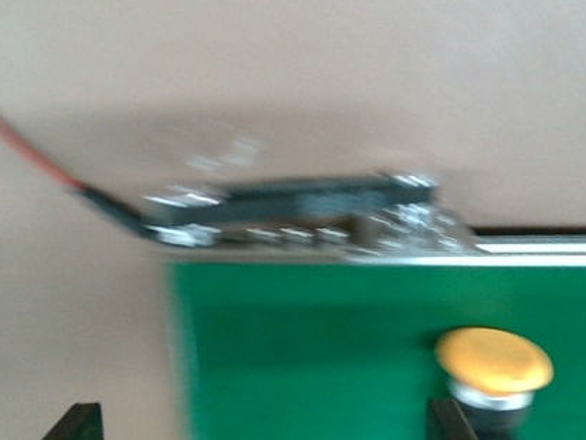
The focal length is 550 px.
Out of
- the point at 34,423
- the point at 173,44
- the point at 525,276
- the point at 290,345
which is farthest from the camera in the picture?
the point at 34,423

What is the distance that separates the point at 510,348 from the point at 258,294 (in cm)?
10.7

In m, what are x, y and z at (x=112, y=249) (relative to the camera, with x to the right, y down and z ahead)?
(-0.101, 0.016, 0.310)

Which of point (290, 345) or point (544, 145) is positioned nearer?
point (290, 345)

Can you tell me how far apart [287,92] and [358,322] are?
11.9 centimetres

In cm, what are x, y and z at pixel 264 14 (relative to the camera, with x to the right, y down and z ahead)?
(-1.4, -10.0, 26.5)

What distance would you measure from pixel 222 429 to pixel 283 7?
7.97 inches

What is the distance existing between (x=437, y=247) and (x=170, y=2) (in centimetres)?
17.3

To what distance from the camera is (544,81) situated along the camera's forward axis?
26.5cm

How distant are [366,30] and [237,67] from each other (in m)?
0.066

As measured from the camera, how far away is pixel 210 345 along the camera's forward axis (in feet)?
0.810

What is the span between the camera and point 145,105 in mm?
283

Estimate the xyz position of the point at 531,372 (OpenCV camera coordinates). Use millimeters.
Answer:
(96, 62, 221)

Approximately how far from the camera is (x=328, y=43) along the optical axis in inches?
10.51

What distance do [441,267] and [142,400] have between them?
21.2 cm

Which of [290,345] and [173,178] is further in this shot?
[173,178]

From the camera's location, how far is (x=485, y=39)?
26.1 centimetres

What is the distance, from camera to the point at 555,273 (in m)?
0.220

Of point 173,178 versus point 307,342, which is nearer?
point 307,342

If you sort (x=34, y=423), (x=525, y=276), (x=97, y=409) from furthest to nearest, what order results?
(x=34, y=423) → (x=525, y=276) → (x=97, y=409)

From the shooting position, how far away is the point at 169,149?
290mm

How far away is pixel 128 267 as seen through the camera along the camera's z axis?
313mm

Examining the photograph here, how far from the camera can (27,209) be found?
1.004 feet
